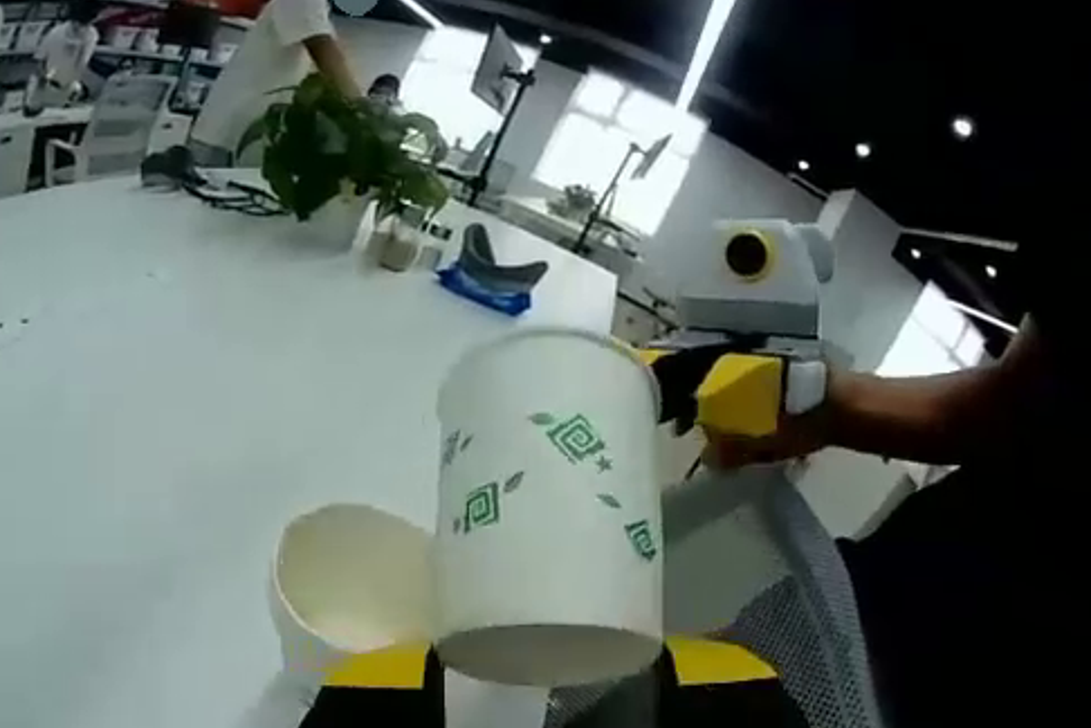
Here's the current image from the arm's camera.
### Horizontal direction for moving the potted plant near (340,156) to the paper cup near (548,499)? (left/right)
Right

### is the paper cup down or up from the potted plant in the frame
Down

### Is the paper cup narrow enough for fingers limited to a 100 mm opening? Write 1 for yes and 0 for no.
1

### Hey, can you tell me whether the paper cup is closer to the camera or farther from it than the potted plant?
Closer

